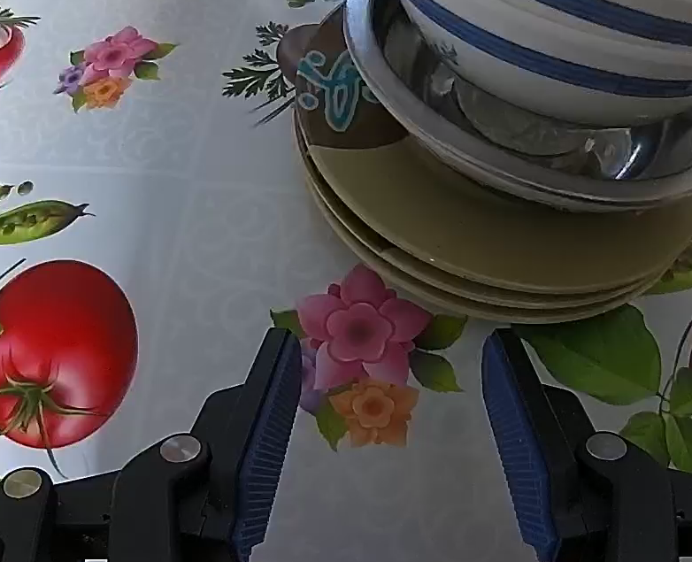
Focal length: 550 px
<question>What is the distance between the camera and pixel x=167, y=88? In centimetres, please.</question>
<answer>Approximately 21.4cm.</answer>
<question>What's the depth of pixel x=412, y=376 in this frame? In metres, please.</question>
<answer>About 0.159m.</answer>
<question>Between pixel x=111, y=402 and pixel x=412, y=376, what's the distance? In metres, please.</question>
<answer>It's about 0.093m.</answer>
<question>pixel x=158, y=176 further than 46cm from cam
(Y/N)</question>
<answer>N</answer>
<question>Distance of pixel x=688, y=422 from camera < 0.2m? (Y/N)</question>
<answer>Y</answer>
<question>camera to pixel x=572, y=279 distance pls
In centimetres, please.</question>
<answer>That's 13.4cm.</answer>
